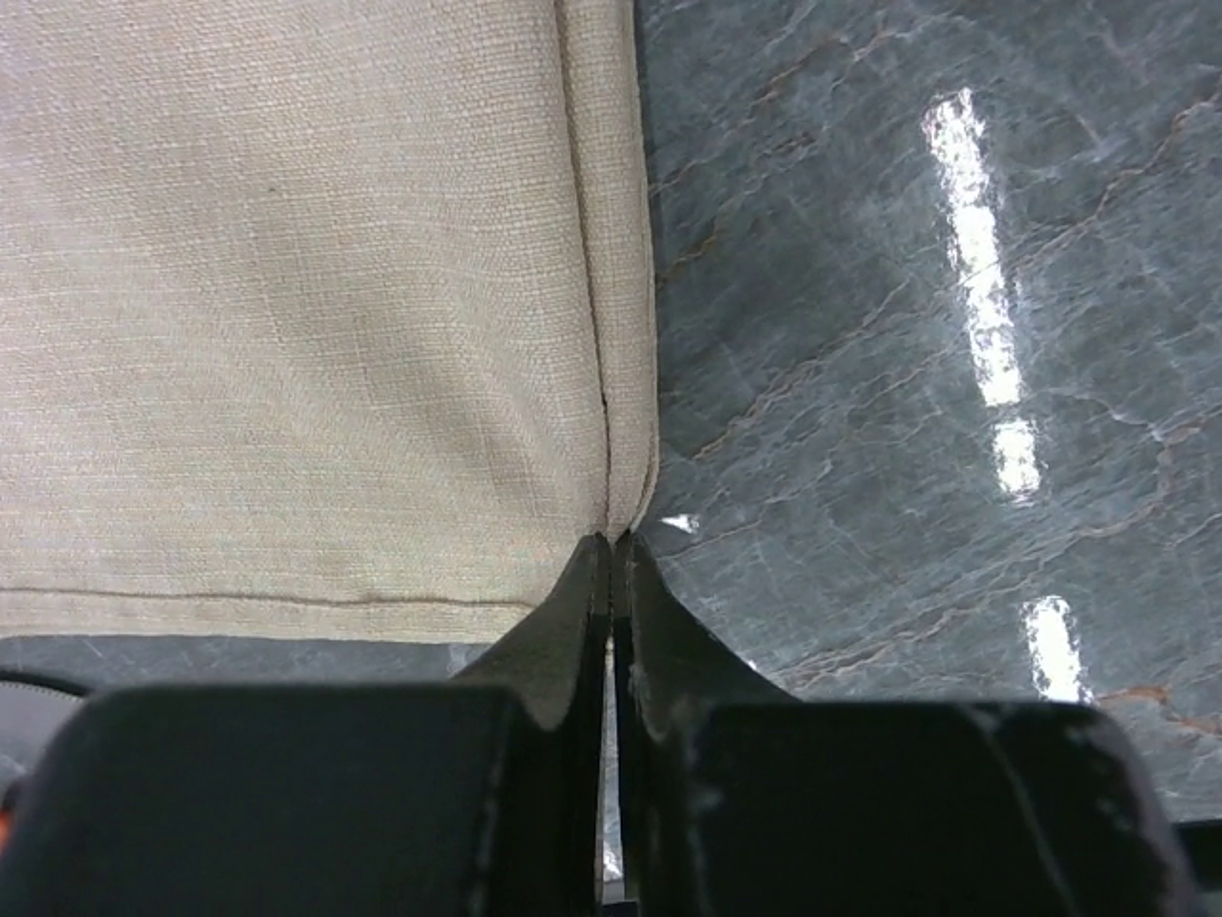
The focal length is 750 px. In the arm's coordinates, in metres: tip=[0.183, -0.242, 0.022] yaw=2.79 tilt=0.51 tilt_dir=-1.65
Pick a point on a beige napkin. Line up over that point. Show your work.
Beige napkin: pixel (329, 300)
Where the gripper would land: (622, 527)
Gap right in the picture ≈ -0.056 m
Gap up in the picture ≈ 0.048 m
Picture right, in the arm's axes = (cos(yaw), sin(yaw)) = (cos(2.79), sin(2.79)) = (-0.939, 0.344)
Picture up, in the arm's axes = (-sin(yaw), cos(yaw)) = (-0.344, -0.939)
Move = gap right * picture right + gap up * picture up = -0.056 * (-0.939, 0.344) + 0.048 * (-0.344, -0.939) = (0.036, -0.064) m
New position = tip + move = (0.183, -0.242) + (0.036, -0.064) = (0.219, -0.306) m
Distance to move = sqrt(0.036^2 + (-0.064)^2) = 0.073 m
Lined up already (within 0.02 m)? 0.073 >= 0.02, so no
